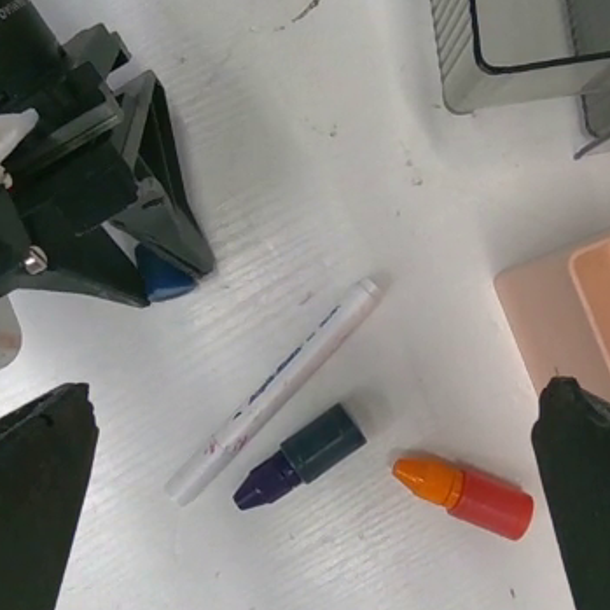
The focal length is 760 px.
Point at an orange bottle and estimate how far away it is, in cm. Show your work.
Position in the image: (481, 500)
Endpoints: (396, 465), (530, 520)
Apparent span = √((530 - 396)² + (520 - 465)²) = 145 px
Actual span ≈ 5.9 cm
Distance = focal length × actual span / apparent span = 760 × 5.9 / 145 = 30.9 cm
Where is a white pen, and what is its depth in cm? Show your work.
Position in the image: (301, 364)
Endpoints: (173, 498), (375, 285)
Apparent span = √((375 - 173)² + (498 - 285)²) = 294 px
Actual span ≈ 12.3 cm
Distance = focal length × actual span / apparent span = 760 × 12.3 / 294 = 31.8 cm
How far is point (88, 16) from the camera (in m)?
0.324
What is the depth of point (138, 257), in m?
0.304
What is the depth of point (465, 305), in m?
0.330
